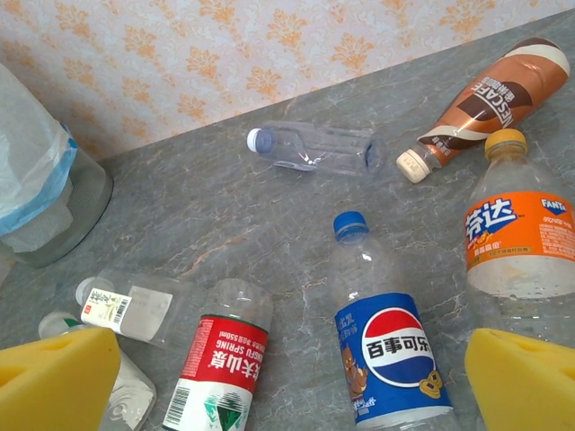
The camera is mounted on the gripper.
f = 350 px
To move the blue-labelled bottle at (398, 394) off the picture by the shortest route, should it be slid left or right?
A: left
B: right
B
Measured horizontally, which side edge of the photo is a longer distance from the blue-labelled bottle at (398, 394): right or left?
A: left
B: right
A
